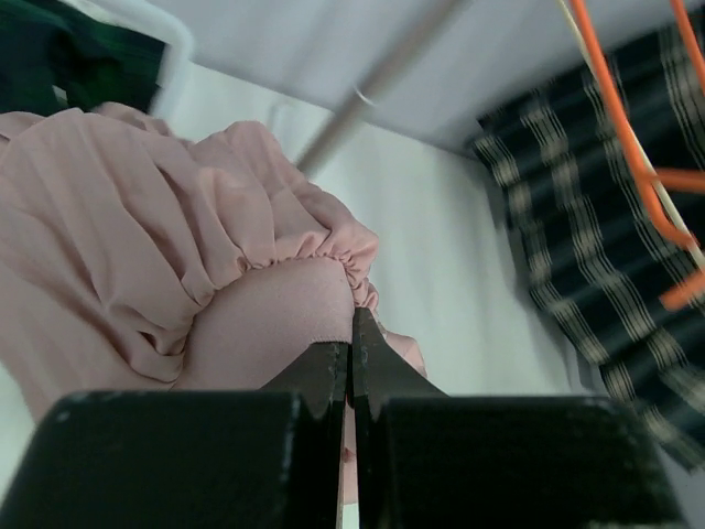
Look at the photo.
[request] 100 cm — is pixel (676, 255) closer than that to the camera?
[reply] Yes.
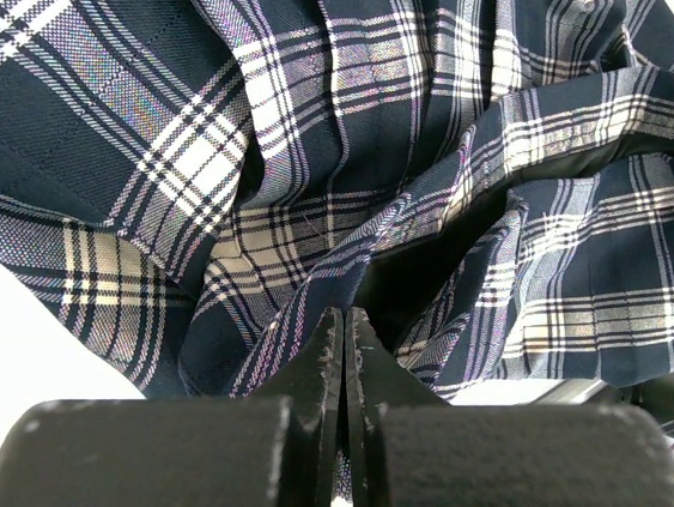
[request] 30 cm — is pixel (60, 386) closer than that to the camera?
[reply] Yes.
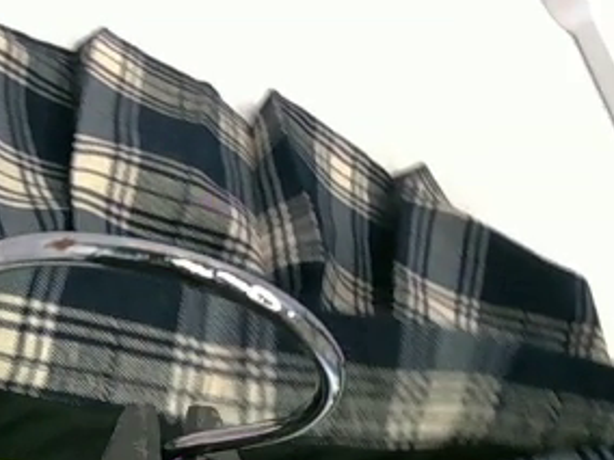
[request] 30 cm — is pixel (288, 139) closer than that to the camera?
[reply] No.
